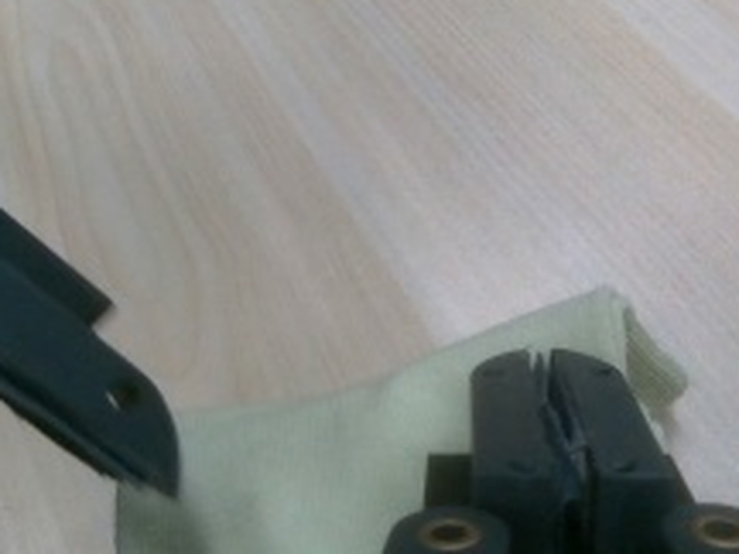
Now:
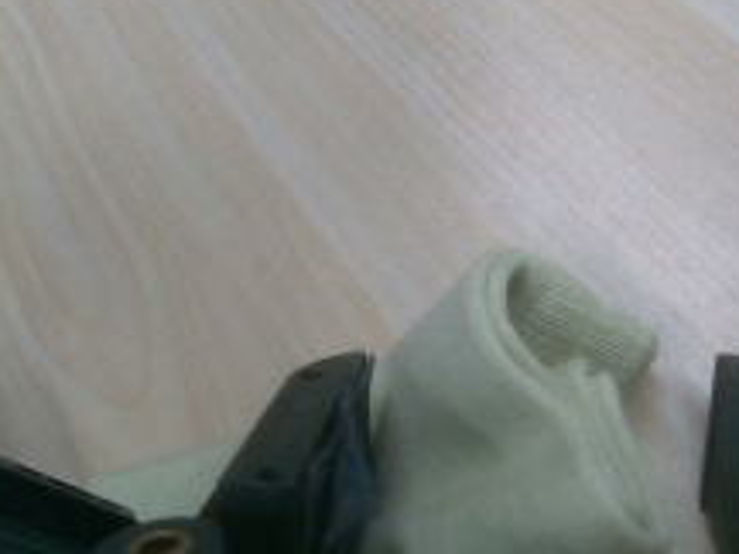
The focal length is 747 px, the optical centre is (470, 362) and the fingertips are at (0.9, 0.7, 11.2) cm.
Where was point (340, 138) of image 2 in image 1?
[396, 167]
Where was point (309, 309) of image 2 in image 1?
[355, 309]
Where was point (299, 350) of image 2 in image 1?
[342, 346]
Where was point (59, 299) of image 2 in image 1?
[114, 276]
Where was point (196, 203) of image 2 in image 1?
[256, 206]
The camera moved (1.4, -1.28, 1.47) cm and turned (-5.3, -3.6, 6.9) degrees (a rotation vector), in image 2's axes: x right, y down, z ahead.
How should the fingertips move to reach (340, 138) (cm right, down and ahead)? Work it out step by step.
Match in image 1: (396, 167)
Lens distortion: small
Corrected for the turn = (396, 167) rotated by (5.3, 3.6, -6.9) degrees = (414, 100)
Parallax in x = 414 - 340 = 74 px
Pixels from centre = 414 - 470 = -56 px
Depth = (focal length · move right - pixels from centre · move ahead) / parallax = (747 · 1.4 - (-56) · 1.47) / 74 = (1045.8 - (-82.32)) / 74 = 1128.12 / 74 = 15.2 cm
Right of the camera = (x - centre x) · depth / focal length = (340 - 470) · 15.2 / 747 = -2.6 cm
Down from the camera = (y - centre y) · depth / focal length = (138 - 362) · 15.2 / 747 = -4.6 cm
From the fingertips = (right, down, depth) - fingertips = (-2.6, -4.6, 15.2) - (0.9, 0.7, 11.2) = (-3.5, -5.3, 4.0) cm
If I closed now, would that point be between the fingertips? no
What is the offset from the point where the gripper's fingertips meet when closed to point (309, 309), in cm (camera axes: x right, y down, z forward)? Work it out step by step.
Match in image 1: (355, 309)
Lens distortion: small
Corrected for the turn = (355, 309) rotated by (5.3, 3.6, -6.9) degrees = (392, 251)
Parallax in x = 392 - 309 = 83 px
Pixels from centre = 392 - 470 = -78 px
Depth = (focal length · move right - pixels from centre · move ahead) / parallax = (747 · 1.4 - (-78) · 1.47) / 83 = (1045.8 - (-114.66)) / 83 = 1160.46 / 83 = 14.0 cm
Right of the camera = (x - centre x) · depth / focal length = (309 - 470) · 14.0 / 747 = -3.0 cm
Down from the camera = (y - centre y) · depth / focal length = (309 - 362) · 14.0 / 747 = -1.0 cm
From the fingertips = (right, down, depth) - fingertips = (-3.0, -1.0, 14.0) - (0.9, 0.7, 11.2) = (-3.9, -1.7, 2.8) cm
If I closed now, would that point be between the fingertips? no
